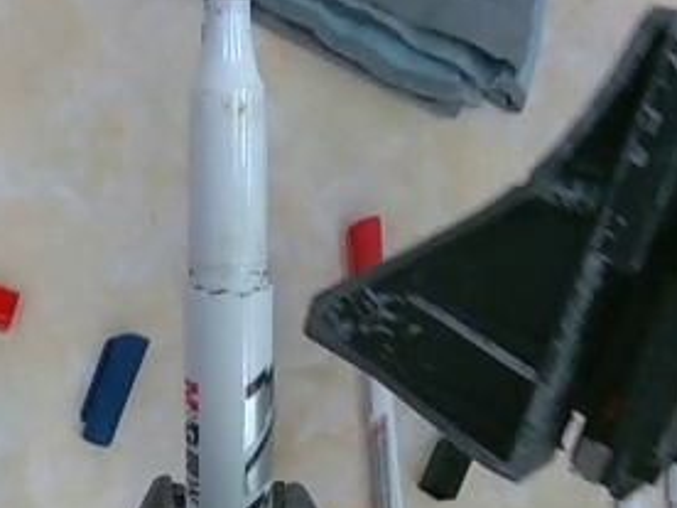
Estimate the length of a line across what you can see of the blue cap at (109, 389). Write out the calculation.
Real size ~ 4.2 cm
Edge pixels: (91, 442), (130, 334)
Size in the image = sqrt((130 - 91)**2 + (442 - 334)**2) = 115 px
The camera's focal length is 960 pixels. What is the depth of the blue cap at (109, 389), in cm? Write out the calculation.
Distance = focal length * real size / size in the image = 960 * 4.2 / 115 = 35.1 cm
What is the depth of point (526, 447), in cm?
21.2
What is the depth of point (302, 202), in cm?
39.4
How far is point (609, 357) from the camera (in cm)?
20.8
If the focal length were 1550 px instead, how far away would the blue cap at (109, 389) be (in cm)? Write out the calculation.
Distance = focal length * real size / size in the image = 1550 * 4.2 / 115 = 56.6 cm
